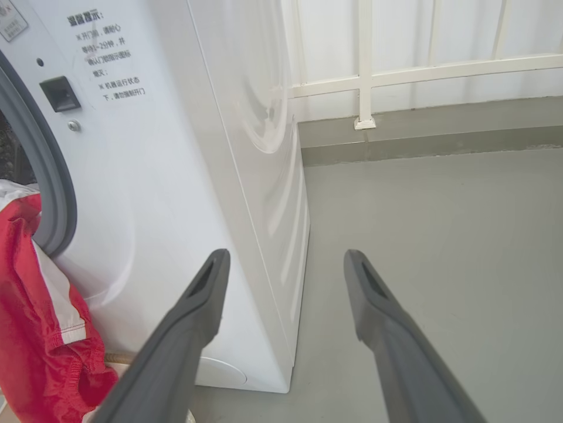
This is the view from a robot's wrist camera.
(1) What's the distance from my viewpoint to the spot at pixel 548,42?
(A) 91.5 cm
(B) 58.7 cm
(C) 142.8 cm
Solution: A
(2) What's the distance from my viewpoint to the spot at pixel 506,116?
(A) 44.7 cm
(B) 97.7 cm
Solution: B
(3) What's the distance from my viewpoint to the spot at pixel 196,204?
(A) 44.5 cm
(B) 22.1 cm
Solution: B
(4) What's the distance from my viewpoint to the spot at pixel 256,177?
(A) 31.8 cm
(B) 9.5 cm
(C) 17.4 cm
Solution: A
